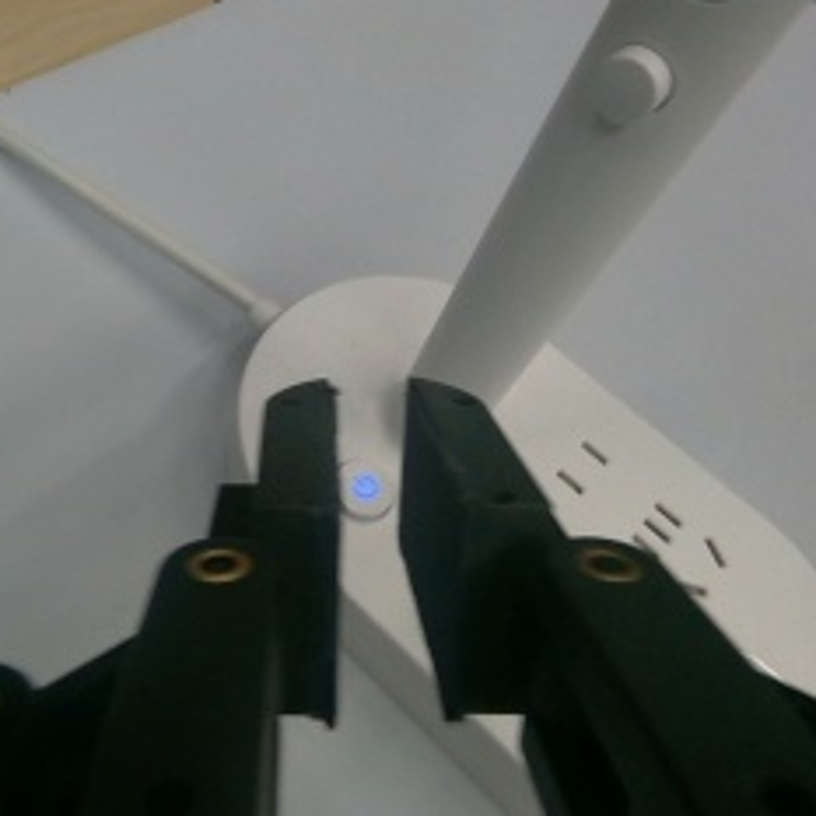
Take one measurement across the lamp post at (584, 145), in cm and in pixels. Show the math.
Physical size: about 2.1 cm
Opposite edges: (547, 116), (654, 200)
Apparent size = sqrt((654 - 547)^2 + (200 - 116)^2) = 136 px
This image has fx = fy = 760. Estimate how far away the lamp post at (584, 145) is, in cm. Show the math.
Depth = focal length * physical size / apparent size = 760 * 2.1 / 136 = 11.7 cm
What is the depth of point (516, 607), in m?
0.077
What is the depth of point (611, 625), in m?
0.062
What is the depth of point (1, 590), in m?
0.192
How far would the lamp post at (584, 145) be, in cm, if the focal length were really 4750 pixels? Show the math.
Depth = focal length * physical size / apparent size = 4750 * 2.1 / 136 = 73.3 cm
